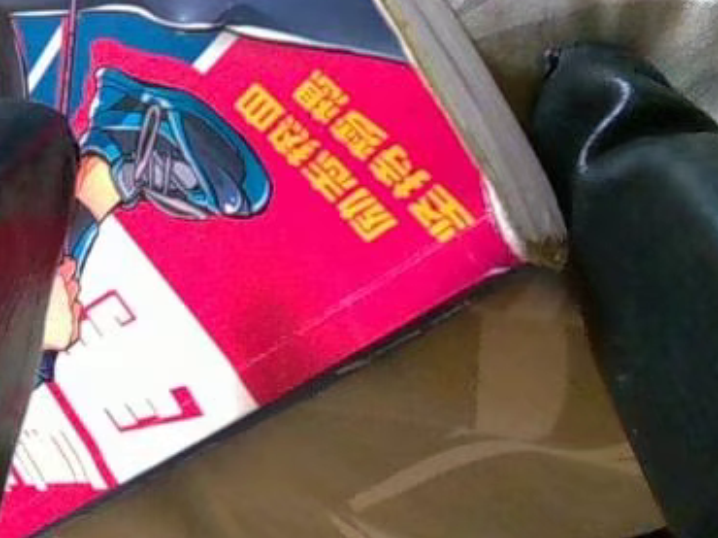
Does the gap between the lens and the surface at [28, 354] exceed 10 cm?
nope
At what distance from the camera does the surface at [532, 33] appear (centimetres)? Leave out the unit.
9.3
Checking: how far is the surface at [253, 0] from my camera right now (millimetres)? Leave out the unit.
99
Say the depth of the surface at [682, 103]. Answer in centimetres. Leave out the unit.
8.2
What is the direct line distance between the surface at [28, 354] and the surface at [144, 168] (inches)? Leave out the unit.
1.7
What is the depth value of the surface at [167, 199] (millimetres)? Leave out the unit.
115
